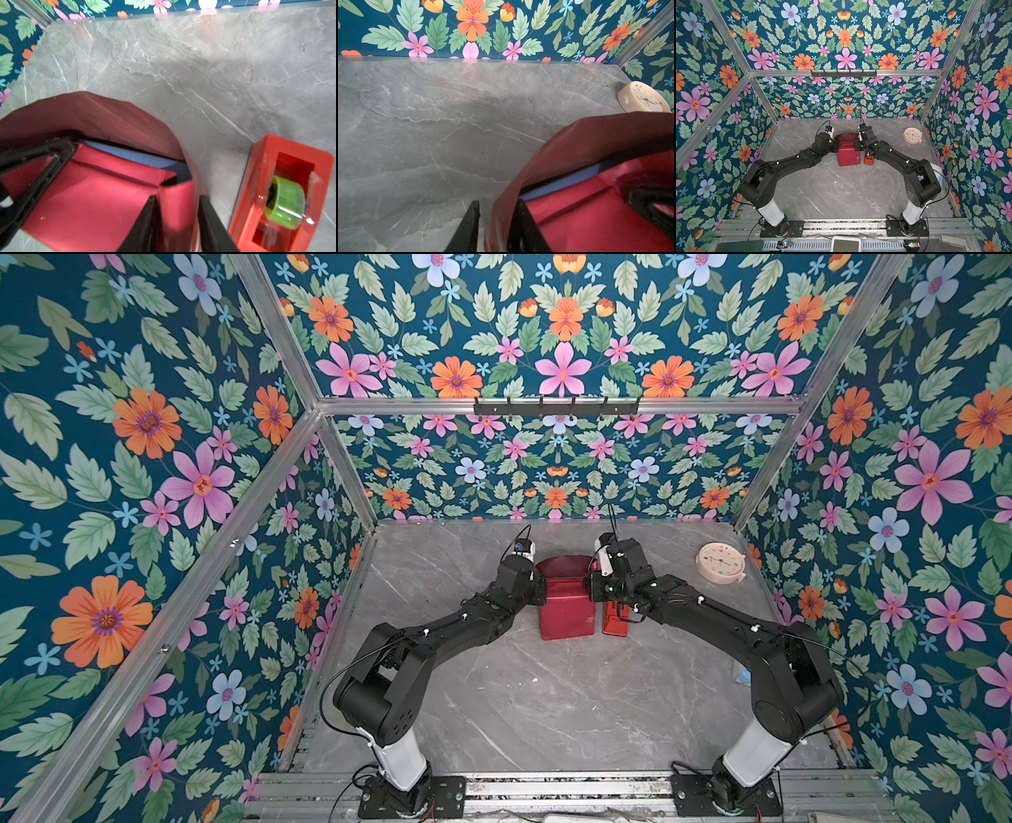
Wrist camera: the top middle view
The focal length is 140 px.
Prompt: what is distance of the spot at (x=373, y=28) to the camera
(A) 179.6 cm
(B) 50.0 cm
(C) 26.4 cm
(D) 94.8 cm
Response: C

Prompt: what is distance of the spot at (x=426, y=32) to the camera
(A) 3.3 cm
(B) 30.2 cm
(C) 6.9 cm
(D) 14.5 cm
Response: B

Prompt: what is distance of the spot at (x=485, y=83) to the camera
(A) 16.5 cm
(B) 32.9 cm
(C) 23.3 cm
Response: B

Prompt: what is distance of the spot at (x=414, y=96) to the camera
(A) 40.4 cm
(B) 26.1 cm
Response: B

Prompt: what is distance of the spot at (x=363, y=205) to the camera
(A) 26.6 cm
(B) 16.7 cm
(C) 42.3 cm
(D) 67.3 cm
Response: B

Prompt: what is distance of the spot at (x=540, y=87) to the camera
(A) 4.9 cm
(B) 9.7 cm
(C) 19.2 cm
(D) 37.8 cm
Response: D

